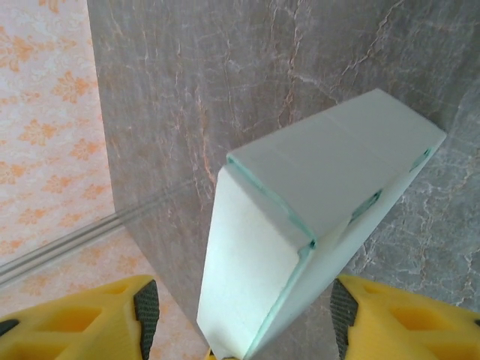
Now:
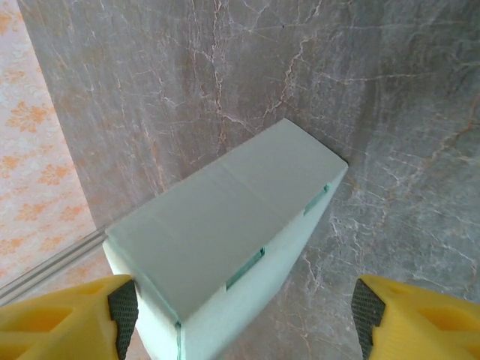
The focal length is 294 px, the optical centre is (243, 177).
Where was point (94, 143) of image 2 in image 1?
[135, 116]
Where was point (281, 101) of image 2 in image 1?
[367, 56]
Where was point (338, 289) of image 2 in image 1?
[392, 263]
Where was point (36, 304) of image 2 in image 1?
on the gripper
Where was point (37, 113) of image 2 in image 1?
[80, 85]
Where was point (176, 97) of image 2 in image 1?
[243, 59]
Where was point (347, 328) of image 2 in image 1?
hidden
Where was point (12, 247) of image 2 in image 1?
[34, 218]
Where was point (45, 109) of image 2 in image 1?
[88, 82]
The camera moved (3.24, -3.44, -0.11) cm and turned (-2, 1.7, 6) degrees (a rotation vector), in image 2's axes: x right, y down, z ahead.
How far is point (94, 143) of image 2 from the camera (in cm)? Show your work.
Same point in image 1: (135, 116)
Lens distortion: small
With the camera's turn undone = (135, 116) rotated by (2, -1.7, -6) degrees = (118, 117)
Disparity in y = 117 - 143 = -26 px
Pixels from centre = 117 - 177 = -60 px
Depth = (focal length * move down - pixels from centre * move ahead) / disparity = (294 * (-3.44) - (-60) * (-0.11)) / (-26) = (-1011.36 - 6.6) / (-26) = -1017.96 / (-26) = 39.2 cm
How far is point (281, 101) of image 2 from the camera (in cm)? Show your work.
Same point in image 1: (367, 56)
Lens distortion: small
With the camera's turn undone = (367, 56) rotated by (2, -1.7, -6) degrees = (345, 33)
Disparity in y = 33 - 101 = -68 px
Pixels from centre = 33 - 177 = -144 px
Depth = (focal length * move down - pixels from centre * move ahead) / disparity = (294 * (-3.44) - (-144) * (-0.11)) / (-68) = (-1011.36 - 15.84) / (-68) = -1027.2 / (-68) = 15.1 cm
